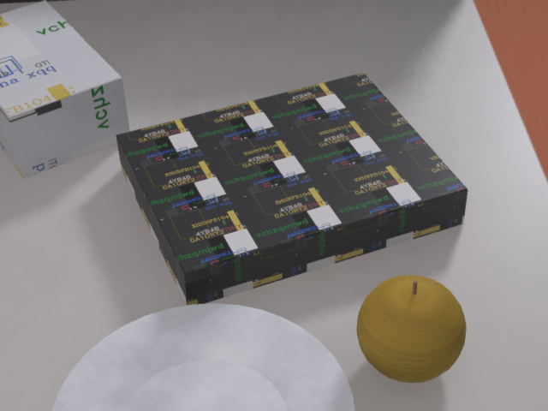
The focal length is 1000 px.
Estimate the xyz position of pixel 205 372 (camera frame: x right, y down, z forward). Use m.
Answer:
(-0.045, 0.109, 0.651)

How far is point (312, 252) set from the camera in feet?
2.341

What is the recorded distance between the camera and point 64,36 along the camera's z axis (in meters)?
0.867

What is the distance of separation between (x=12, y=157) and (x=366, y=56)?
34.4 centimetres

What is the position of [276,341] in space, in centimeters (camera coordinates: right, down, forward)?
(0.1, 9.0, 65.9)

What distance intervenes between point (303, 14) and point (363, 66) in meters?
0.112

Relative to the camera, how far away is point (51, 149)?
2.677 ft

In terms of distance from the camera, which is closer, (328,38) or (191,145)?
(191,145)

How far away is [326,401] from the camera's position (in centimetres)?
62.0

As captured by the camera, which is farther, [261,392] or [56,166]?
[56,166]

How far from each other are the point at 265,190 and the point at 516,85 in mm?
1949

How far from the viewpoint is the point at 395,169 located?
756 millimetres

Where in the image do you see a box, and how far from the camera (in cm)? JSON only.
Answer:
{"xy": [286, 186], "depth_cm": 74.5}

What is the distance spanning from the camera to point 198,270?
0.680m

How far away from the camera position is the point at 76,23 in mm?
1008

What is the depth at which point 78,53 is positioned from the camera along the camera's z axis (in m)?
0.845

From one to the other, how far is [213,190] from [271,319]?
123 mm
